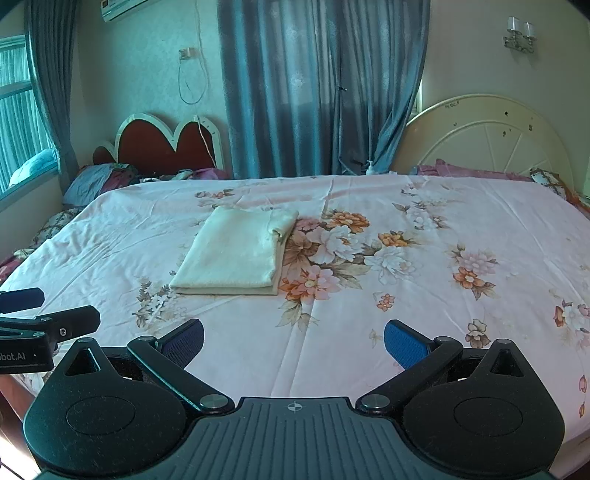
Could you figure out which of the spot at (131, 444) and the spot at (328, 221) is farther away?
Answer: The spot at (328, 221).
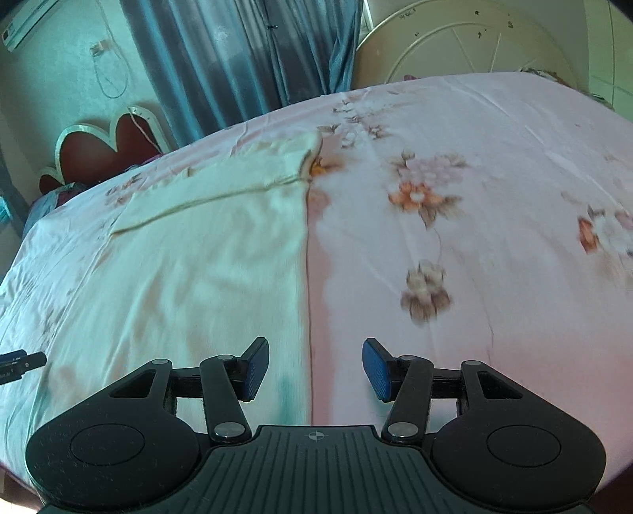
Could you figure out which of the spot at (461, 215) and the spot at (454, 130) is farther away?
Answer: The spot at (454, 130).
